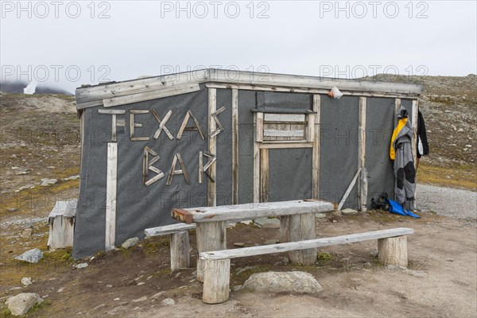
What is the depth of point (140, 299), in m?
4.814
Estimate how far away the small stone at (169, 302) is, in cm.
446.5
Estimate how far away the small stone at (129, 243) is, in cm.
733.2
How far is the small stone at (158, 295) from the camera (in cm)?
483.6
